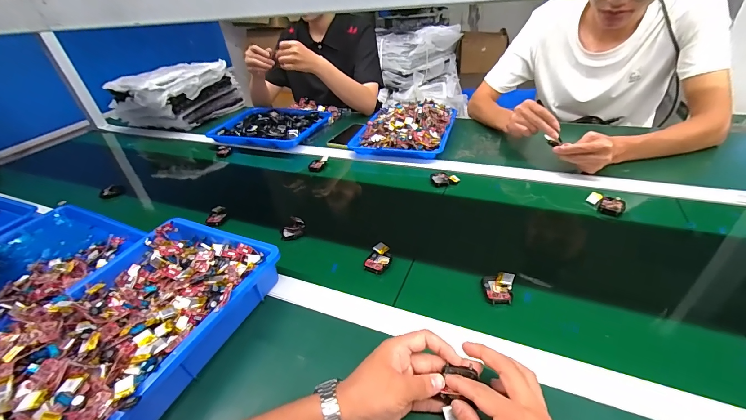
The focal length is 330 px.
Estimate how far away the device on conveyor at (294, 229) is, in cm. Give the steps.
Endpoints: (281, 230), (304, 230)
True size ≈ 4.5 cm
Apparent size = 304 − 281 = 23 px
Depth = focal length × true size ÷ apparent size = 330 × 4.5 ÷ 23 = 64.6 cm
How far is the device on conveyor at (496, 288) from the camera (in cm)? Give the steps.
Endpoints: (481, 282), (513, 282)
True size ≈ 4.6 cm
Apparent size = 513 − 481 = 32 px
Depth = focal length × true size ÷ apparent size = 330 × 4.6 ÷ 32 = 47.4 cm
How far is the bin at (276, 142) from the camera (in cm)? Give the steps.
Endpoints: (205, 134), (330, 114)
True size ≈ 40.5 cm
Apparent size = √((330 − 205)² + (134 − 114)²) = 127 px
Depth = focal length × true size ÷ apparent size = 330 × 40.5 ÷ 127 = 105.2 cm
